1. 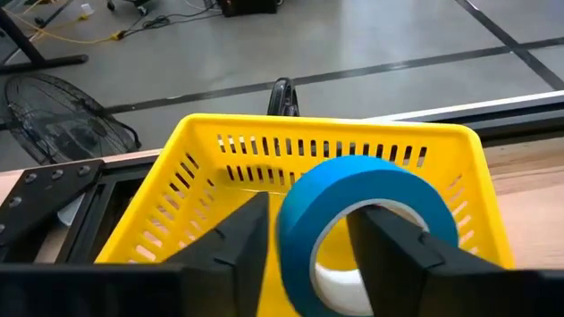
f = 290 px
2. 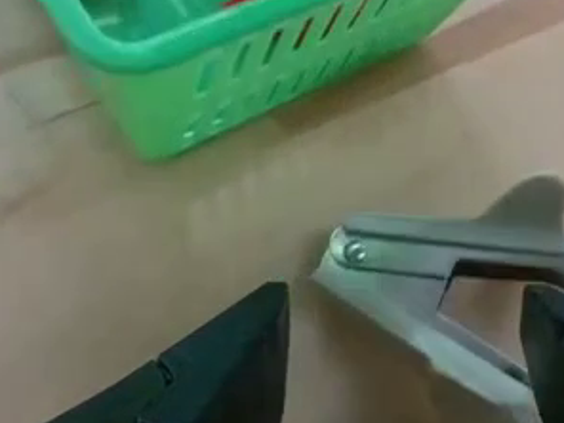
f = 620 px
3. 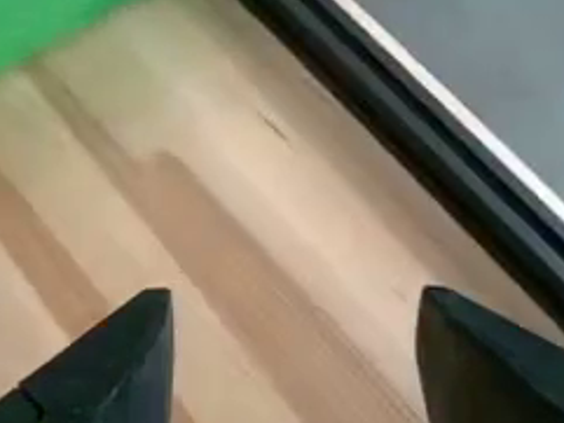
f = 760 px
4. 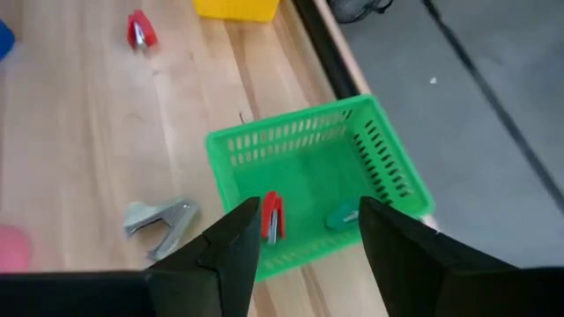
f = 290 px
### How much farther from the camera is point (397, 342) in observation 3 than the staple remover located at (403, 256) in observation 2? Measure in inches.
5.3 in

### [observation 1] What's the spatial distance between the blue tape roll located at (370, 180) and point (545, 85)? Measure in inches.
73.4 in

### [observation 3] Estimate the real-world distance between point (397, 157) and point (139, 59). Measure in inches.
4.3 in

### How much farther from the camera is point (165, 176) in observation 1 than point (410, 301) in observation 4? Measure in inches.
3.4 in

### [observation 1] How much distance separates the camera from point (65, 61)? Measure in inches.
89.2 in

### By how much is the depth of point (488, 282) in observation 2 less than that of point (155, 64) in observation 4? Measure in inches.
6.3 in

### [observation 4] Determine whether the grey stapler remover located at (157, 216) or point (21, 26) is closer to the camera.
The grey stapler remover located at (157, 216)

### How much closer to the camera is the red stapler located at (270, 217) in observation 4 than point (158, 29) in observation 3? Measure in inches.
2.8 in

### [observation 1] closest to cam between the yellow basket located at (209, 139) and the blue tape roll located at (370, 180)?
The blue tape roll

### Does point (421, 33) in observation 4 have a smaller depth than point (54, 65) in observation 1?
Yes

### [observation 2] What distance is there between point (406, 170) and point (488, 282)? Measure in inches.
1.4 in

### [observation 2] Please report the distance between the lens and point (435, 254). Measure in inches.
5.0 in

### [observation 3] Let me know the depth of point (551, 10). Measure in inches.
64.0 in

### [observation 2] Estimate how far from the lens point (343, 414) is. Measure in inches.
5.1 in

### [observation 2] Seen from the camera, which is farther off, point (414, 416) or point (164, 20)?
Point (164, 20)

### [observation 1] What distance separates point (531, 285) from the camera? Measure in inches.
1.4 in

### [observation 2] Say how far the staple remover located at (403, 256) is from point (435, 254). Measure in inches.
0.3 in

